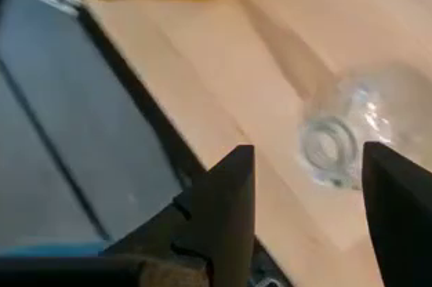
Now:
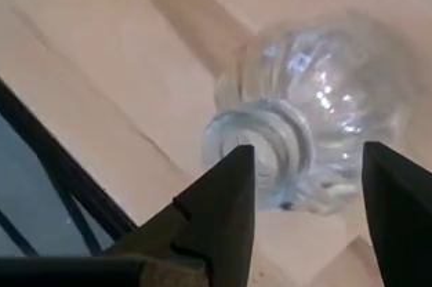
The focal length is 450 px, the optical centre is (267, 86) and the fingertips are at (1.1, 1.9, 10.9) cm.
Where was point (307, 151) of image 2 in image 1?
[358, 147]
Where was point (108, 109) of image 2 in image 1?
[219, 110]
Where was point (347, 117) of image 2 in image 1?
[386, 133]
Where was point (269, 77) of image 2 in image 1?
[338, 102]
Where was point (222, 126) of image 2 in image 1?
[309, 130]
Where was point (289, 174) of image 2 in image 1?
[343, 163]
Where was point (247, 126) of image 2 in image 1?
[326, 131]
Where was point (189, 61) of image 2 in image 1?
[284, 84]
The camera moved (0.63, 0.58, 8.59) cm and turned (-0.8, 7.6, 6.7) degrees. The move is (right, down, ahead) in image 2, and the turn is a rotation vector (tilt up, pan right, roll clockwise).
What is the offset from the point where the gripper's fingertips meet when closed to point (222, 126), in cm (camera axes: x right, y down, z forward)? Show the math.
Same point in image 1: (309, 130)
Lens distortion: small
Without the rotation = (309, 130) rotated by (0.8, -7.6, -6.7) degrees = (254, 122)
Disparity in x = 254 - 222 = 32 px
Pixels from centre = 254 - 267 = -13 px
Depth = (focal length · move right - pixels from centre · move ahead) / disparity = (450 · 0.63 - (-13) · 8.59) / 32 = (283.5 - (-111.67)) / 32 = 395.17 / 32 = 12.3 cm
Right of the camera = (x - centre x) · depth / focal length = (222 - 267) · 12.3 / 450 = -1.2 cm
Down from the camera = (y - centre y) · depth / focal length = (126 - 86) · 12.3 / 450 = 1.1 cm
From the fingertips = (right, down, depth) - fingertips = (-1.2, 1.1, 12.3) - (1.1, 1.9, 10.9) = (-2.3, -0.8, 1.4) cm
Would closing now pinch that exact spot? no
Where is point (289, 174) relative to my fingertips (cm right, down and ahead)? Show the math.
Same point in image 1: (343, 163)
Lens distortion: small
Without the rotation = (343, 163) rotated by (0.8, -7.6, -6.7) degrees = (291, 150)
Disparity in y = 150 - 174 = -24 px
Pixels from centre = 150 - 86 = 64 px
Depth = (focal length · move down - pixels from centre · move ahead) / disparity = (450 · 0.58 - 64 · 8.59) / (-24) = (261 - 549.76) / (-24) = -288.76 / (-24) = 12.0 cm
Right of the camera = (x - centre x) · depth / focal length = (289 - 267) · 12.0 / 450 = 0.6 cm
Down from the camera = (y - centre y) · depth / focal length = (174 - 86) · 12.0 / 450 = 2.3 cm
From the fingertips = (right, down, depth) - fingertips = (0.6, 2.3, 12.0) - (1.1, 1.9, 10.9) = (-0.5, 0.4, 1.1) cm
Would closing now pinch that exact spot? maybe
